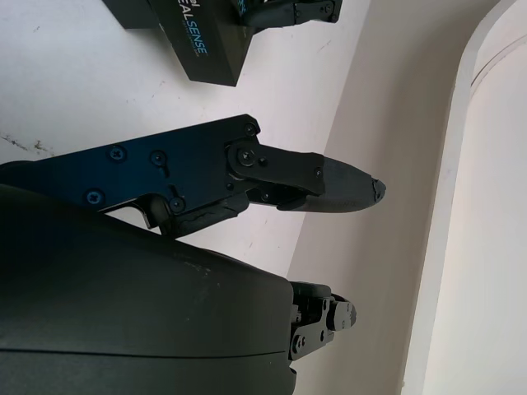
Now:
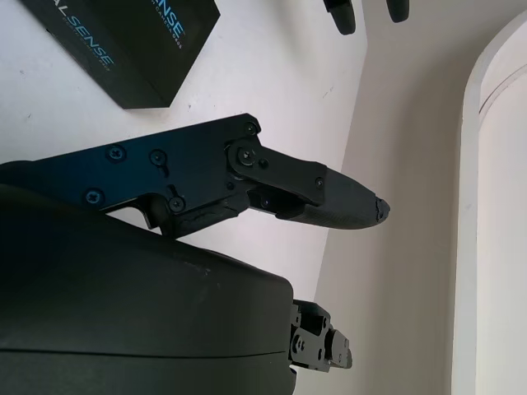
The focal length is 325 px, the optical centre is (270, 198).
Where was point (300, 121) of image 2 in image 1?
[294, 72]
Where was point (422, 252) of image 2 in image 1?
[401, 213]
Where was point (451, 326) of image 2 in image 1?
[419, 280]
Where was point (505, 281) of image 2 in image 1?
[473, 244]
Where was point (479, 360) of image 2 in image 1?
[440, 312]
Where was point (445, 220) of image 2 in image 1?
[426, 185]
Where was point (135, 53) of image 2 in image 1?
out of view
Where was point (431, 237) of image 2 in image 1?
[411, 200]
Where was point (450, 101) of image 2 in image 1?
[445, 68]
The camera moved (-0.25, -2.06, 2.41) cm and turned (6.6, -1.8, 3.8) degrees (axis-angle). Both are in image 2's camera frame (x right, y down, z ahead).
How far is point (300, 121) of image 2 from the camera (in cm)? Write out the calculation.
Match in image 1: (294, 72)
Lens distortion: small
Without the rotation = (294, 72) rotated by (-6.6, 1.8, -3.8) degrees = (296, 112)
Shift in y = 112 - 121 = -9 px, too small to triangulate
Depth by eye ≈ 48.3 cm
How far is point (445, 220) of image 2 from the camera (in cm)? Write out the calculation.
Match in image 1: (426, 185)
Lens distortion: small
Without the rotation = (426, 185) rotated by (-6.6, 1.8, -3.8) degrees = (439, 212)
Shift in y = 212 - 220 = -8 px, too small to triangulate
Depth by eye ≈ 80.3 cm
